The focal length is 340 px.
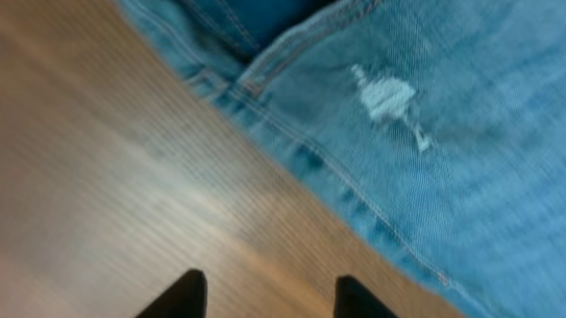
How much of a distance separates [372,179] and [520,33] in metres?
0.081

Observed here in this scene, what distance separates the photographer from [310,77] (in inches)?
5.52

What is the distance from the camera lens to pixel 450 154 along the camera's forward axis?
0.508ft

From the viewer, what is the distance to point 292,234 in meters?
0.175

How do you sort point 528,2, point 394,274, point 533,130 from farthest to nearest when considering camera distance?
point 394,274
point 533,130
point 528,2

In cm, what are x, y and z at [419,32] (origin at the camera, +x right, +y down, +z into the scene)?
(5.2, -4.9, 13.2)

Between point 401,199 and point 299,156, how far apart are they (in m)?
0.054

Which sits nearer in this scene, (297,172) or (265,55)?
(265,55)

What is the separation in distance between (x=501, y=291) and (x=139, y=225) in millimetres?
201

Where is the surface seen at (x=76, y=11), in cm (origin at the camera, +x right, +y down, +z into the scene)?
(-8.3, -5.9, 13.4)

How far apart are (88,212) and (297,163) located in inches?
4.45

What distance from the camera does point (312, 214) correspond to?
0.557 ft

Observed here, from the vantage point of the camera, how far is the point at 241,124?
0.151 metres

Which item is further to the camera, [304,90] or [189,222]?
[189,222]

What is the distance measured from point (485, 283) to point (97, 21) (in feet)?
0.749

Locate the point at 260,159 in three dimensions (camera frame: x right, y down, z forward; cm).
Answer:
(-1.1, 0.0, 15.8)

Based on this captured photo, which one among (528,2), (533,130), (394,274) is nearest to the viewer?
(528,2)

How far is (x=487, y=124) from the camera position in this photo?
5.85 inches

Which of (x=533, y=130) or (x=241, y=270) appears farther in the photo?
(x=241, y=270)

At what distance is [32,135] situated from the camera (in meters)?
0.156

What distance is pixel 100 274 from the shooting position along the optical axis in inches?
7.53

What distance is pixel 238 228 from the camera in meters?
0.175

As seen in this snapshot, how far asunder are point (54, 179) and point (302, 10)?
14.4 centimetres
